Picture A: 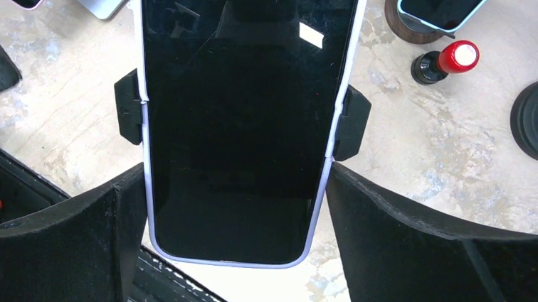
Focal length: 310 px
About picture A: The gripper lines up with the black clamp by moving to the left.
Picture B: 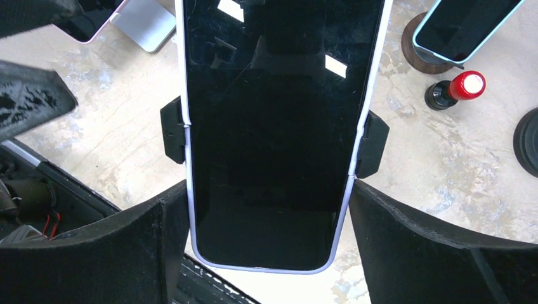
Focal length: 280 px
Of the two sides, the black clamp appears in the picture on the left.
